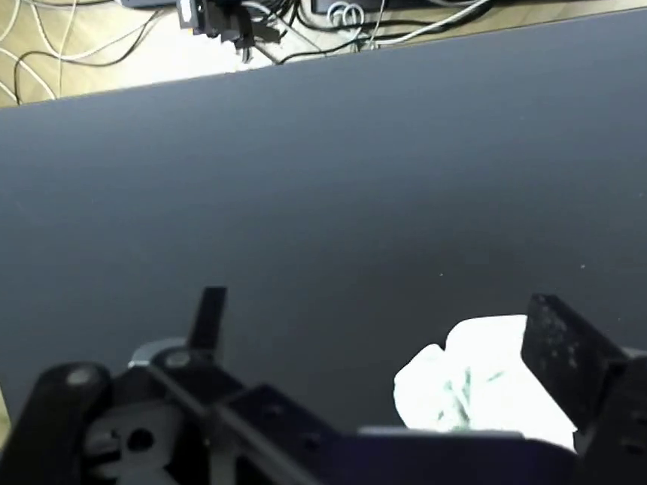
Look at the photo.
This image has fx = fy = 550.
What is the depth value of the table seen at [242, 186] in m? 0.555 m
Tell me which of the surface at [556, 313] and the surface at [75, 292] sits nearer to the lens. the surface at [556, 313]
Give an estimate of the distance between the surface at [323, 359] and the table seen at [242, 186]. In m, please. 0.204 m
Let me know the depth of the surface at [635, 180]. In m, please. 0.486 m
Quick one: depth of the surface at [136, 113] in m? 0.556 m
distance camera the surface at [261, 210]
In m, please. 0.558 m
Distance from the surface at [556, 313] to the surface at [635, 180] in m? 0.398 m
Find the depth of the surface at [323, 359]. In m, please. 0.592 m
